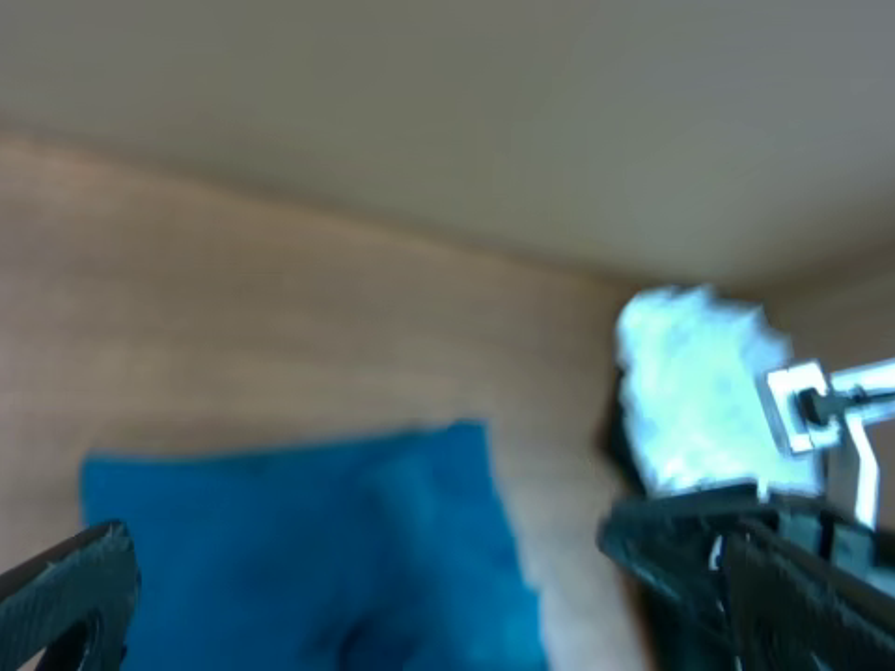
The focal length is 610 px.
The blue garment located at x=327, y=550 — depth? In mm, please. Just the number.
372
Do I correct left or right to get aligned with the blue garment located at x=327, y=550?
left
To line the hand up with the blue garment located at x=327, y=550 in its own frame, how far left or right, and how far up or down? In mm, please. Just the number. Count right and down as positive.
-66, 210
